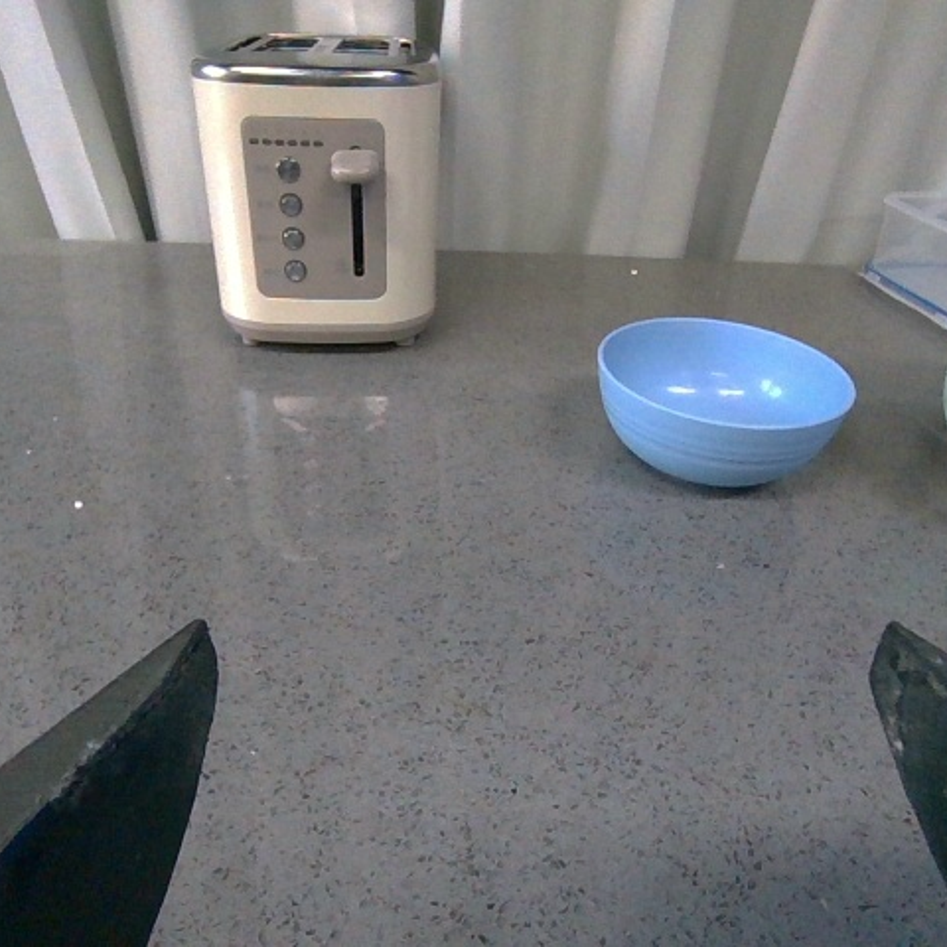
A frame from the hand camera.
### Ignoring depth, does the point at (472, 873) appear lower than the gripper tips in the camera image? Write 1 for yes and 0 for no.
1

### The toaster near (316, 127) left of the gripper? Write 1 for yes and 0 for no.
1

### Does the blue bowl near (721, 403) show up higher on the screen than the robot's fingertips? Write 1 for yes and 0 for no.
1

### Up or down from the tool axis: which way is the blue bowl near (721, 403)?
down

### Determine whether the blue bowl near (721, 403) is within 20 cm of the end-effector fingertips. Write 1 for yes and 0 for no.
0

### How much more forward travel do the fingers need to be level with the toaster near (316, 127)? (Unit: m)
0.427 m

